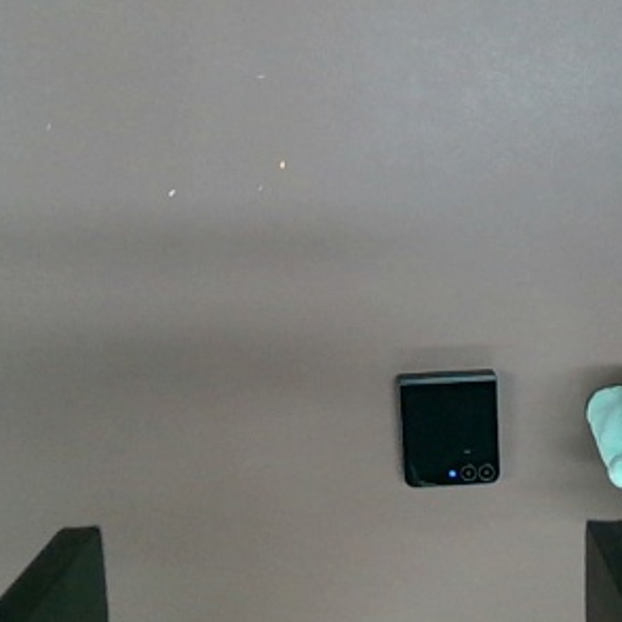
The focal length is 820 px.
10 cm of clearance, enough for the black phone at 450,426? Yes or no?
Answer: Yes
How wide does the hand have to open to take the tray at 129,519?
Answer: I don't see any tray in this image.
